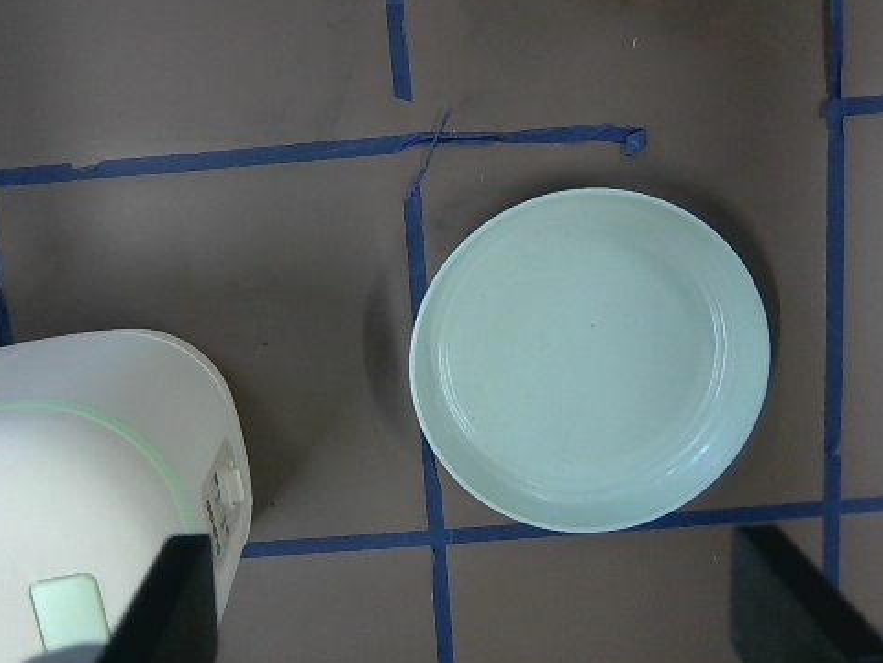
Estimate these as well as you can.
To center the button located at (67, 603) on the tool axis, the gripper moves 14.1 cm left and 9.4 cm down.
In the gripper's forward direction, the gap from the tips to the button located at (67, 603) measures 15.6 cm.
